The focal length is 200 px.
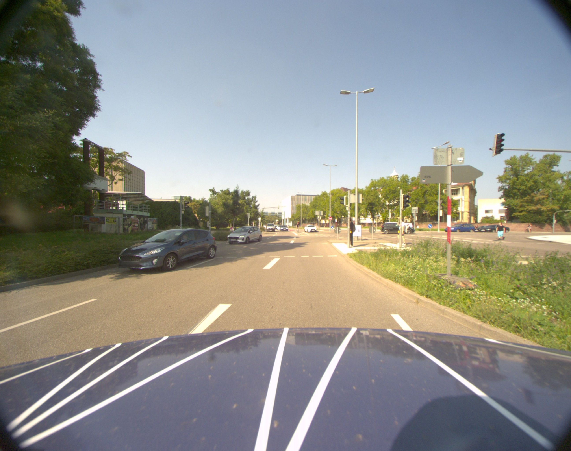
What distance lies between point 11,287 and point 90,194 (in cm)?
1535

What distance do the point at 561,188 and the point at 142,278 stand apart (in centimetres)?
8943

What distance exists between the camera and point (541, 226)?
176ft

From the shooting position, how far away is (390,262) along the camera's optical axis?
22.7 feet

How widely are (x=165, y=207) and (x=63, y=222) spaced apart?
17033 millimetres

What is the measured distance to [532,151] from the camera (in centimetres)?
1111

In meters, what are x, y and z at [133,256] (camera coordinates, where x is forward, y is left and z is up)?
(6.49, 4.96, -0.93)

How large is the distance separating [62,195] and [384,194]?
7546cm

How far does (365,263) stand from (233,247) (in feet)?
36.0

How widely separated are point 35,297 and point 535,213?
8697 cm

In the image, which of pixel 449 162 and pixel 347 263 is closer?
pixel 449 162

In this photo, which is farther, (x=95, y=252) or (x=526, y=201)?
(x=526, y=201)

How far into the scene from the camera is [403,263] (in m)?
6.55

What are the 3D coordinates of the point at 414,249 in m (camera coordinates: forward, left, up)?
(8.60, -5.49, -0.92)

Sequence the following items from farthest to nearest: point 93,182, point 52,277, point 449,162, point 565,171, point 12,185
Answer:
point 565,171
point 93,182
point 52,277
point 12,185
point 449,162

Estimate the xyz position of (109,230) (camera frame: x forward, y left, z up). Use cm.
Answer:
(1922, 1695, -30)

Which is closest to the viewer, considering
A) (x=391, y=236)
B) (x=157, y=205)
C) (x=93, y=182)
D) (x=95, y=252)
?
(x=95, y=252)

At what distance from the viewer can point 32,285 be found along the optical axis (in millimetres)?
5635

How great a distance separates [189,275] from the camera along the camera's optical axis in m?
6.92

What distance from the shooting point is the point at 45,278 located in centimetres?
590

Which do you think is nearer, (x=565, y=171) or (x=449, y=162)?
(x=449, y=162)

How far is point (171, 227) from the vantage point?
109ft

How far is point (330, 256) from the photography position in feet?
32.6
